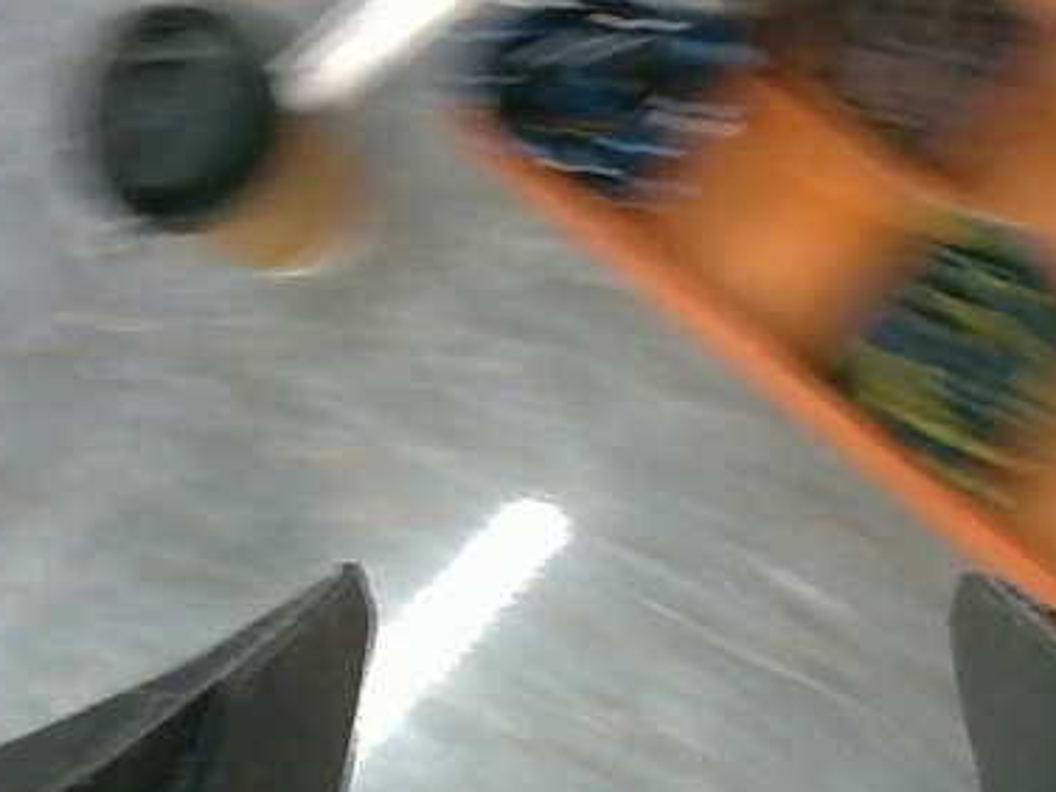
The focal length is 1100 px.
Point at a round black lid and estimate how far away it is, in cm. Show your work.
Pixel: (183, 124)
Edge pixels: (185, 7), (185, 231)
Size in pixels = 231 - 7 = 224 px
Physical size ≈ 8.5 cm
Distance = focal length * physical size / size in pixels = 1100 * 8.5 / 224 = 41.7 cm
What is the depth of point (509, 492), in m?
0.45
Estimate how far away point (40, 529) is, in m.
0.48
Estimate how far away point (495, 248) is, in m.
0.48
